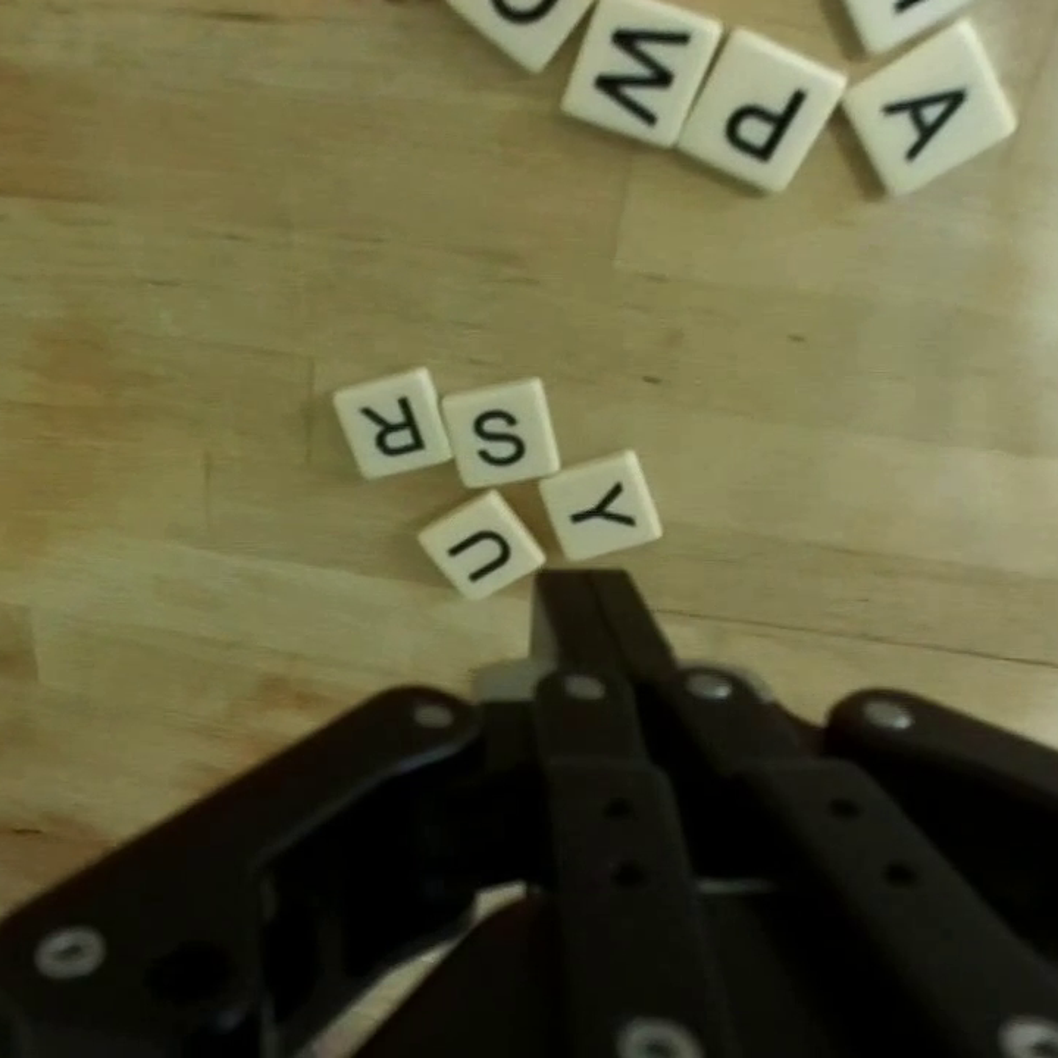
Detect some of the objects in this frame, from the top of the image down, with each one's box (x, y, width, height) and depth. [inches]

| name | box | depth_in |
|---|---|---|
| white letter tile | [561, 0, 160, 147] | 6.4 |
| white letter tile | [843, 21, 174, 174] | 6.2 |
| white letter tile | [677, 29, 169, 163] | 6.4 |
| white letter tile | [334, 367, 117, 112] | 7.9 |
| white letter tile | [442, 378, 118, 110] | 7.8 |
| white letter tile | [539, 451, 124, 110] | 8.0 |
| white letter tile | [419, 491, 126, 109] | 8.3 |

